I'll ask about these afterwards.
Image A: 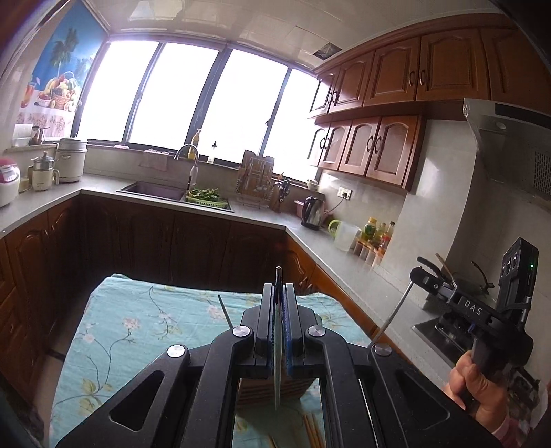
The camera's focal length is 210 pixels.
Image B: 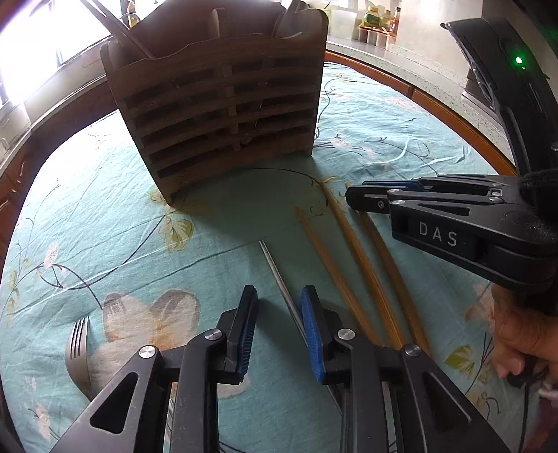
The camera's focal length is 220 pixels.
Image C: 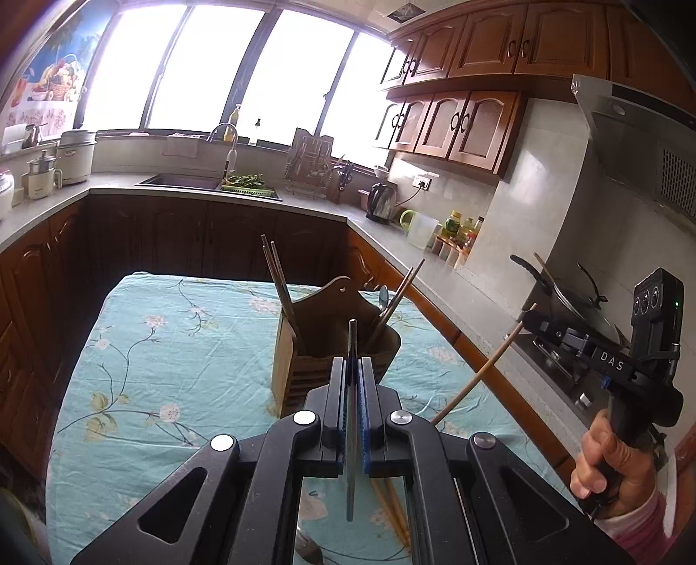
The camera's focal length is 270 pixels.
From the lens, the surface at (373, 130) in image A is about 4.1 ft away.
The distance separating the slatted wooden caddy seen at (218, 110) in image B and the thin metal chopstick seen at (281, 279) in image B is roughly 0.4 ft.
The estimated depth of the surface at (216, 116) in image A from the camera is 5.3 ft.
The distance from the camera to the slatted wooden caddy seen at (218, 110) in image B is 0.5 ft.
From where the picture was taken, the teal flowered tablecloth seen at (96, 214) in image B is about 0.6 ft away.
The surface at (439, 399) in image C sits 1.4 ft from the camera.
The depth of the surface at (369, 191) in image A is 4.7 ft.
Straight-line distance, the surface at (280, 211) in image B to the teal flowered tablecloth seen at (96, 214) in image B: 0.6 ft.
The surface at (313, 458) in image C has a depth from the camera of 0.2 ft.
